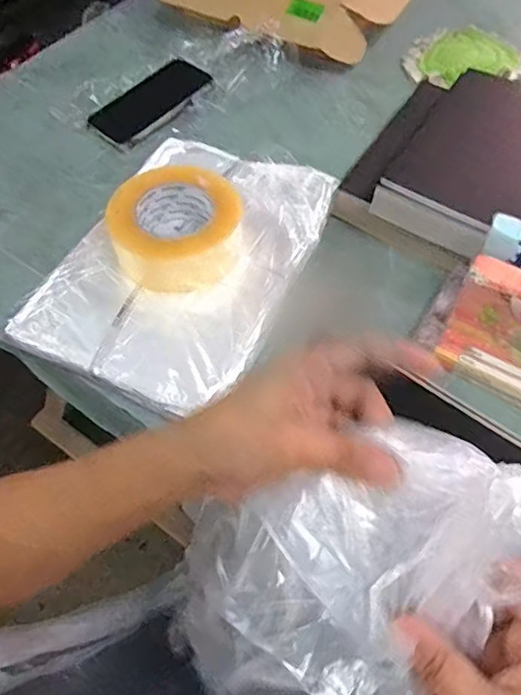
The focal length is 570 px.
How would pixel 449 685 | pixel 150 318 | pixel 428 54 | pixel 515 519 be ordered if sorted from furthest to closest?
pixel 428 54
pixel 150 318
pixel 449 685
pixel 515 519

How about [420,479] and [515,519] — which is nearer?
[515,519]

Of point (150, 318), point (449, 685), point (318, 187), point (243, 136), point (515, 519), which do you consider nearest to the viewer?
point (515, 519)

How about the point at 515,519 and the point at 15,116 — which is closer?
the point at 515,519

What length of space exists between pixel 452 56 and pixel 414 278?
0.419 m

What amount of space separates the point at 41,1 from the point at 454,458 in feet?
5.461

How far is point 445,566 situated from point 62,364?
1.310ft

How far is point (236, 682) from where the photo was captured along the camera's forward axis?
279 millimetres

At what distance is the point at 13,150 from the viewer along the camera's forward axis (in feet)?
2.467

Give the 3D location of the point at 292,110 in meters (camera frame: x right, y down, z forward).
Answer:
(0.043, -0.316, 0.754)

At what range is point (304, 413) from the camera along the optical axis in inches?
11.07

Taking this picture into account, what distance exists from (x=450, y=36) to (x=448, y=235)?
451 millimetres

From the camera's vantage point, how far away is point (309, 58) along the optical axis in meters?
0.762

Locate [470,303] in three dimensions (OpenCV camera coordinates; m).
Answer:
(0.179, -0.038, 0.483)

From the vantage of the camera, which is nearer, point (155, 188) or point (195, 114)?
point (155, 188)

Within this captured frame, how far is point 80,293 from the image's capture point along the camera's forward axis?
1.876ft

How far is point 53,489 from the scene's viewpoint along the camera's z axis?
32.3 cm

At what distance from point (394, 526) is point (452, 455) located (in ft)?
0.159

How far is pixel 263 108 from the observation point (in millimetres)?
755

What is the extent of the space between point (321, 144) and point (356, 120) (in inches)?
2.41

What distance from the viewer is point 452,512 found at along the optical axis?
0.251m

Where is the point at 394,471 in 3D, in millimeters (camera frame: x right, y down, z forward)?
(64, 59, 271)

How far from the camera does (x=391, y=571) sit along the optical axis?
0.276m
